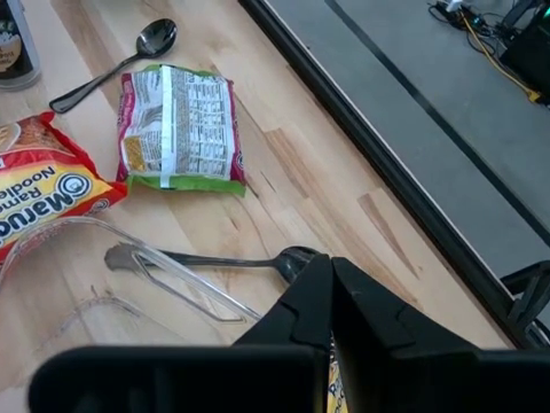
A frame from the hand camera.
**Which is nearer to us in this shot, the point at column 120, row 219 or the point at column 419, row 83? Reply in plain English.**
The point at column 120, row 219.

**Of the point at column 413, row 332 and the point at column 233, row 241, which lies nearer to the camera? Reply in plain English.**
the point at column 413, row 332

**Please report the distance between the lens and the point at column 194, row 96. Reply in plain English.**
Looks like 0.359 metres.

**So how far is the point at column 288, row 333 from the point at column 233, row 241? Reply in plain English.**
Roughly 0.285 metres in a straight line.

